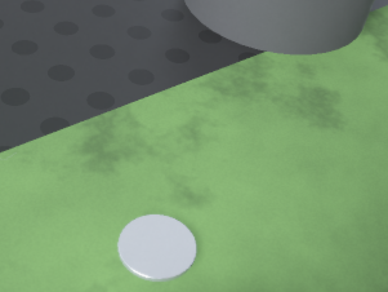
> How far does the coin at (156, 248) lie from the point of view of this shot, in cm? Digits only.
16.3
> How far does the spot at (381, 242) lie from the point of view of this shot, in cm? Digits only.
18.0
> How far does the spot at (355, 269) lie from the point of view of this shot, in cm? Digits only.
17.1
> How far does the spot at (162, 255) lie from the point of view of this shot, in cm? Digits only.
16.2
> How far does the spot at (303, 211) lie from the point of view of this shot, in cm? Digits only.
18.5
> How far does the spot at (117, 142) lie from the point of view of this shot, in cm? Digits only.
19.7
